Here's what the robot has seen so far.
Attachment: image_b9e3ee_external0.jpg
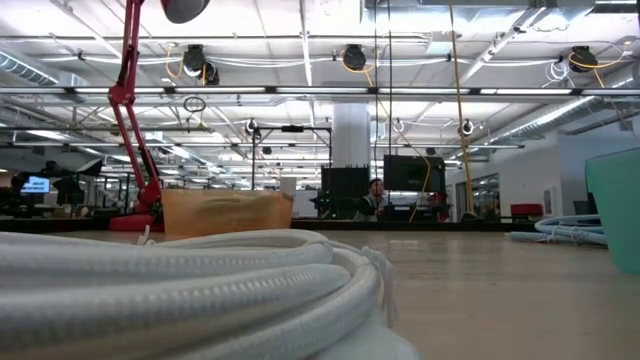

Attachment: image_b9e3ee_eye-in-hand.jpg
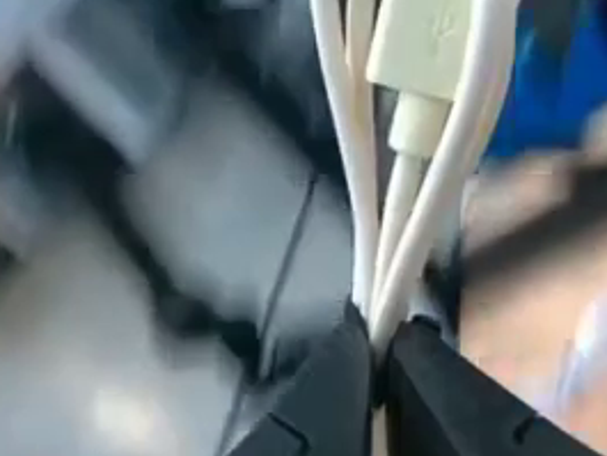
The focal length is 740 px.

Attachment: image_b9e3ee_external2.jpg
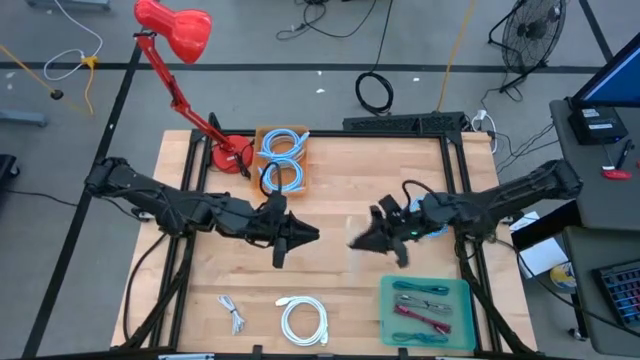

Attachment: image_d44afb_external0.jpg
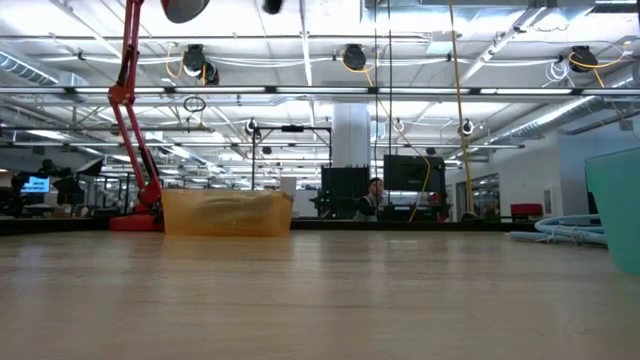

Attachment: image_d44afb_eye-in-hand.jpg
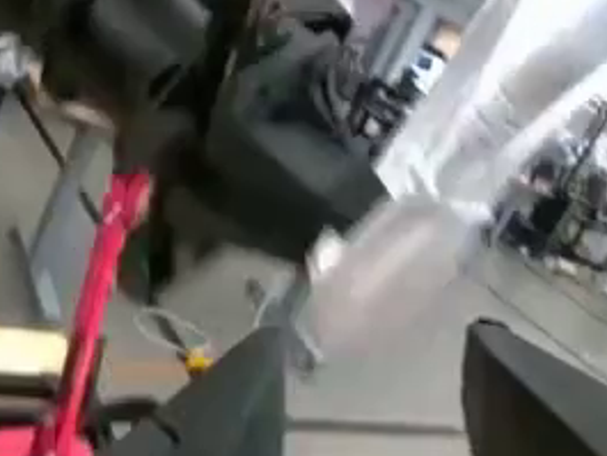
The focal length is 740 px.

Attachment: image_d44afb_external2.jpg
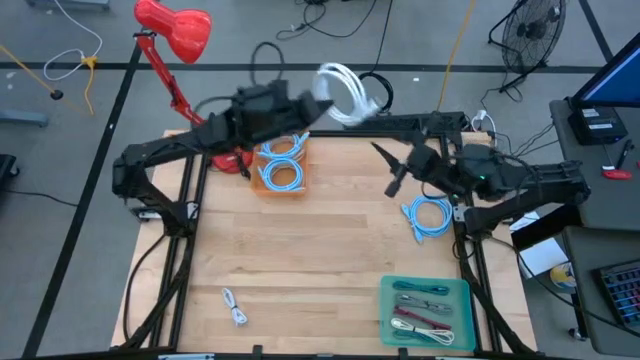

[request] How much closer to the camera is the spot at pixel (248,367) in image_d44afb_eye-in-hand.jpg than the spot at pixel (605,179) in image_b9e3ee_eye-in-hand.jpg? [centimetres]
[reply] 56.8
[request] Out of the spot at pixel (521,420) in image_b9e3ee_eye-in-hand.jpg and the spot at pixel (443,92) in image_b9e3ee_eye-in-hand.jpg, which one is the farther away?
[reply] spot at pixel (443,92) in image_b9e3ee_eye-in-hand.jpg
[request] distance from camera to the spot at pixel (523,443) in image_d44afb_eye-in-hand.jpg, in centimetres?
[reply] 8.3
